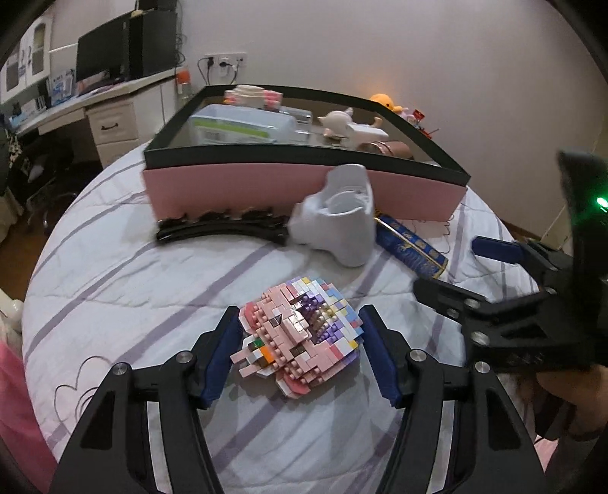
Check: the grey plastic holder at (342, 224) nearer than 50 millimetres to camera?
no
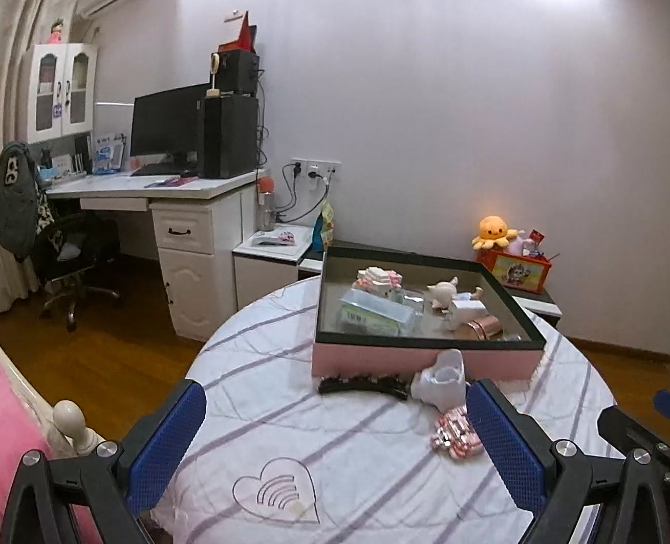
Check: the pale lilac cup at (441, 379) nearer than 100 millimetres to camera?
no
